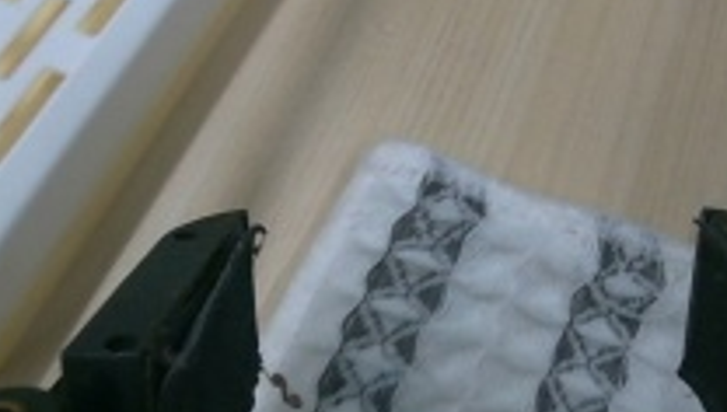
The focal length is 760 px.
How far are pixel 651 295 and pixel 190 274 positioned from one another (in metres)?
0.10

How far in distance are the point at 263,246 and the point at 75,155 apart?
3.7 centimetres

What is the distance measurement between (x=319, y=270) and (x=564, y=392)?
0.05 m

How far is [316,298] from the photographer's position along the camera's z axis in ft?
0.47

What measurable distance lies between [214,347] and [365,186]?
75 millimetres

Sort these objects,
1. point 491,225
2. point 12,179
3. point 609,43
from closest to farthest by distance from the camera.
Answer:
1. point 12,179
2. point 491,225
3. point 609,43

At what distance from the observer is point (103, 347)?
6.9 cm

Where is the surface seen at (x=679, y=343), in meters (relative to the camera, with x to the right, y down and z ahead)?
(0.060, 0.026, 0.140)

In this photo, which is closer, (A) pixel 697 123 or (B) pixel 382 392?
(B) pixel 382 392

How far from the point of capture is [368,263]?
14.6 centimetres

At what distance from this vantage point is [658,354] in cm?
13.9

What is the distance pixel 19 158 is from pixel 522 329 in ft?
0.30

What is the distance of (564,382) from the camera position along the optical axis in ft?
0.44

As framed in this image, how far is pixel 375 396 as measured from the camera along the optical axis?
13.3 cm

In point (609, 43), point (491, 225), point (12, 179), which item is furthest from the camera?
point (609, 43)

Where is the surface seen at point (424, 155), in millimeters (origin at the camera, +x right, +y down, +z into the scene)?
(13, -10, 157)

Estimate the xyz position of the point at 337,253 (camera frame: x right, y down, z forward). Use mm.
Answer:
(-5, 9, 147)

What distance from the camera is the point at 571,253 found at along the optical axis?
0.488 feet

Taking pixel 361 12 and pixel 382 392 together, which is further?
pixel 361 12

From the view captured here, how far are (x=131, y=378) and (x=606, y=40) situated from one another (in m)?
0.14

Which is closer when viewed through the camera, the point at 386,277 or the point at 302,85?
the point at 386,277

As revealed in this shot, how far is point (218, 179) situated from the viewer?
0.503 feet

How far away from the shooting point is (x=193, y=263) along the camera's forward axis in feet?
0.28
